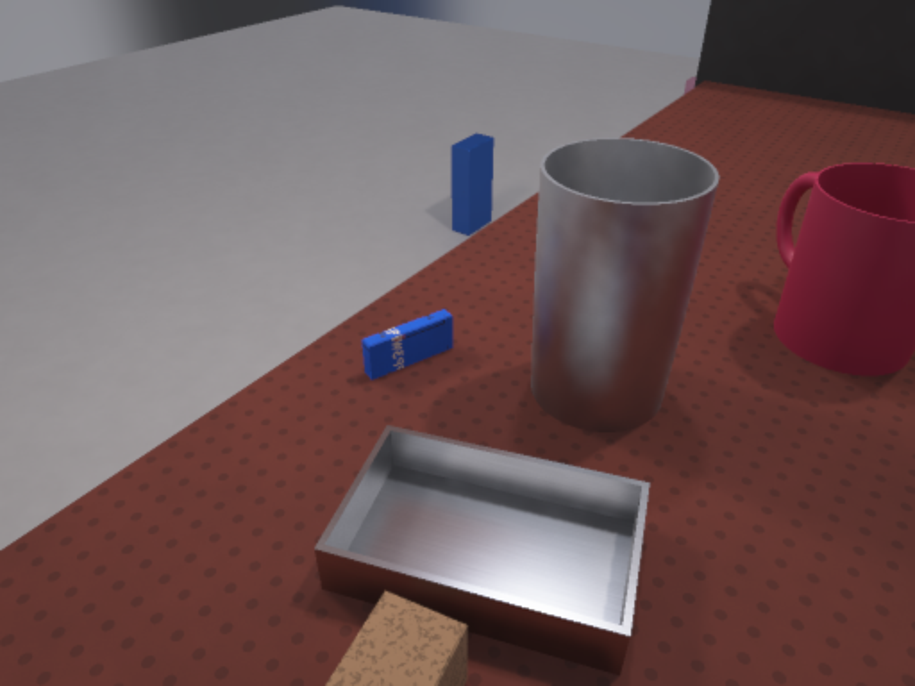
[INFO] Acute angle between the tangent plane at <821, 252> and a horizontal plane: 89°
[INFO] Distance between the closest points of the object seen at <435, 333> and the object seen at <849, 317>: 8.0 inches
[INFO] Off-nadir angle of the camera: 54°
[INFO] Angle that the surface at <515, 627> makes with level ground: 90°
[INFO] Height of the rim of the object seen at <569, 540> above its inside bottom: 0.9 inches
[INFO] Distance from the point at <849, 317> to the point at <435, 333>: 9.2 inches
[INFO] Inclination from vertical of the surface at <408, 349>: 0°
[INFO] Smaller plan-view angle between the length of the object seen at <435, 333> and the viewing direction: 56°
